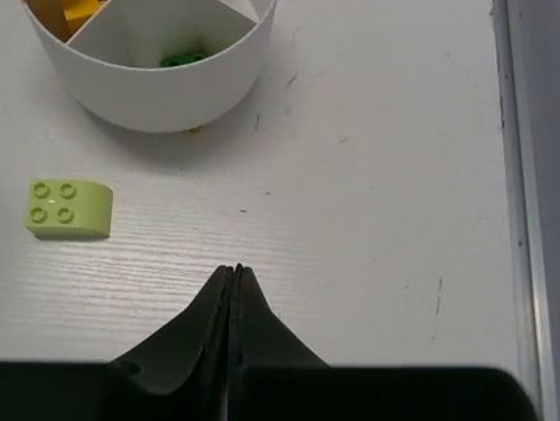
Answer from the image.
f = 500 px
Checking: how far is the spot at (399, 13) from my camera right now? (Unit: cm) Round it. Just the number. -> 41
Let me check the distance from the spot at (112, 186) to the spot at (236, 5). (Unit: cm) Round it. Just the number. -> 16
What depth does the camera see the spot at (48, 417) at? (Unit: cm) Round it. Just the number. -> 3
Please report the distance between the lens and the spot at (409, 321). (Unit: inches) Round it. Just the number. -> 13
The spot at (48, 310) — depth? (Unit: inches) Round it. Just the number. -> 12
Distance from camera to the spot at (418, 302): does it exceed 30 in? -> No.
